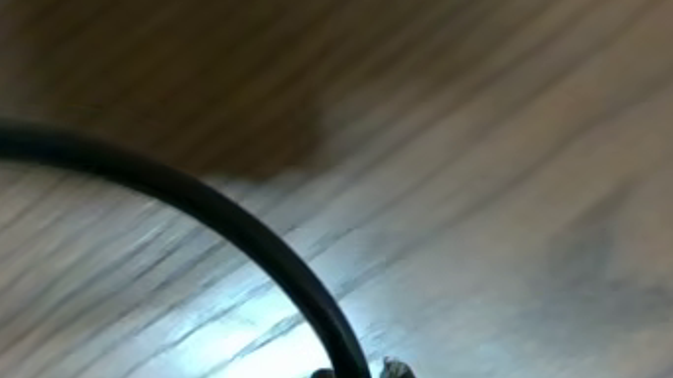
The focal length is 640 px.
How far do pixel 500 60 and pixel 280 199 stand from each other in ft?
0.190

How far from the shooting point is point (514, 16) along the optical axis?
0.140 m

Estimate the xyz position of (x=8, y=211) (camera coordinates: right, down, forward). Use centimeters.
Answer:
(-6.8, 0.5, 13.3)

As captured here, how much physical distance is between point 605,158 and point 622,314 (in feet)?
0.138

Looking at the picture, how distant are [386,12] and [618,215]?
7.6 centimetres

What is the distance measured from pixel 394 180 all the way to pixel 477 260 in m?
0.029

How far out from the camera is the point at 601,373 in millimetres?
165

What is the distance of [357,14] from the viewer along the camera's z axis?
0.443 feet

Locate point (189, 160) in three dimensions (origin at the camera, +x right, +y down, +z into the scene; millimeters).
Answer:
(-31, -6, 136)

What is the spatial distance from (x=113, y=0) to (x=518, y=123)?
0.297 feet

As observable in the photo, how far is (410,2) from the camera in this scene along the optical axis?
13.6 centimetres

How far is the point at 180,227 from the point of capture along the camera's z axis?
0.139 metres

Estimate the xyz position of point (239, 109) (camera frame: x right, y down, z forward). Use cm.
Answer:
(-2.0, -1.7, 13.6)

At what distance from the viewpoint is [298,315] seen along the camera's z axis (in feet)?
0.486

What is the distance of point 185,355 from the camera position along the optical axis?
0.146 metres

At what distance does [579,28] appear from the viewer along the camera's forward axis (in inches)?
5.64

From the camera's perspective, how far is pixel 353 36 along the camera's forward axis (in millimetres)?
136
